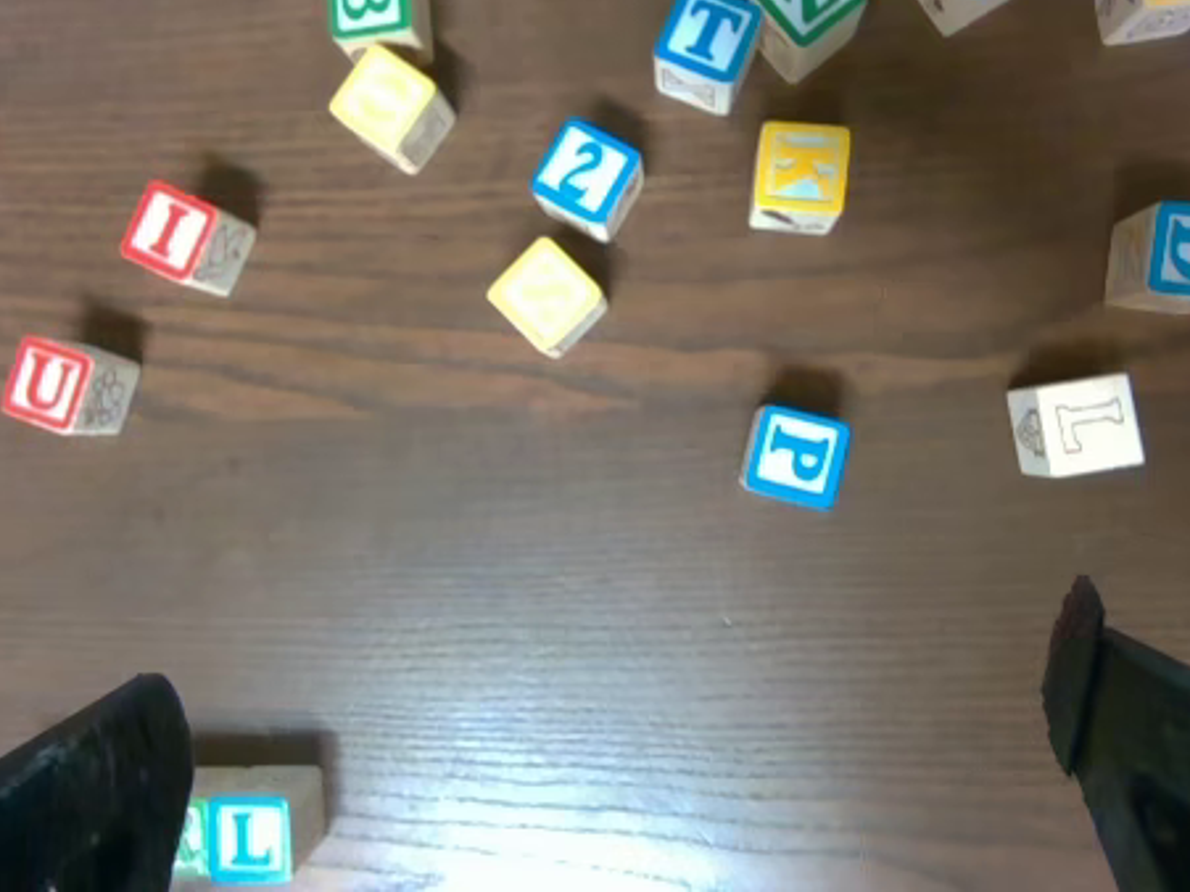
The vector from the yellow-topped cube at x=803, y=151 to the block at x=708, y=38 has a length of 5 centimeters.
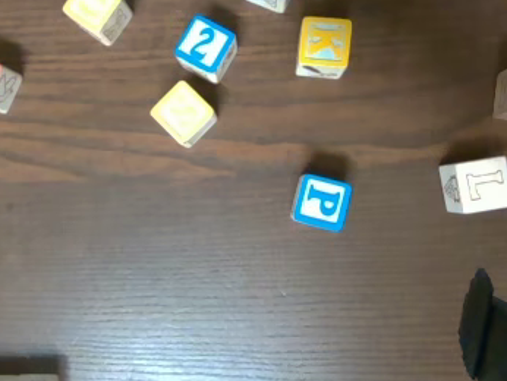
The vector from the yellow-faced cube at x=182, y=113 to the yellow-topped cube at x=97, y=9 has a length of 9 centimeters.
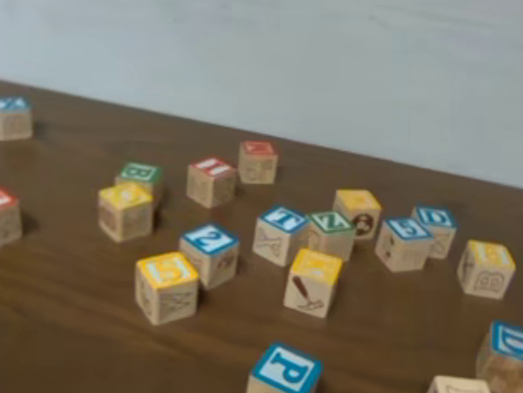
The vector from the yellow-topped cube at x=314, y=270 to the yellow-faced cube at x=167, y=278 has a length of 10 centimeters.
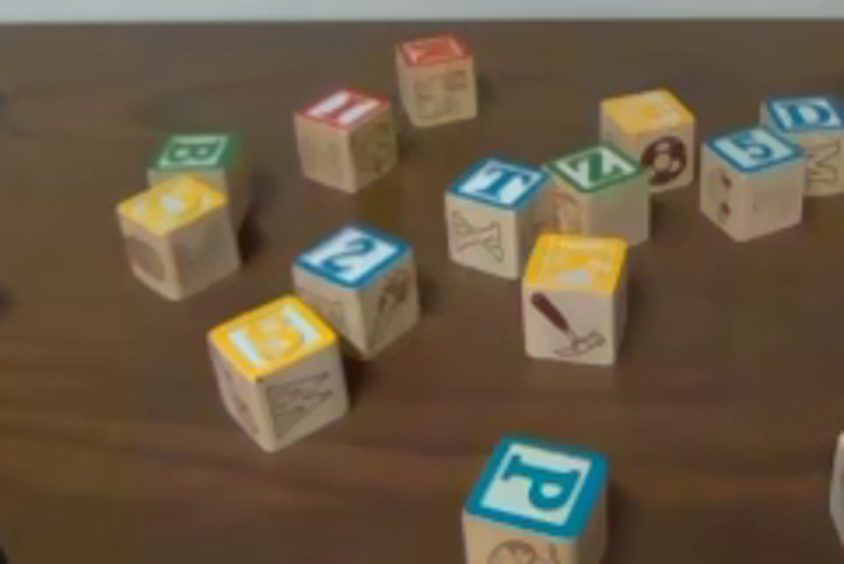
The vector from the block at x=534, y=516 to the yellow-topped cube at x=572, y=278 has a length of 10 centimeters.
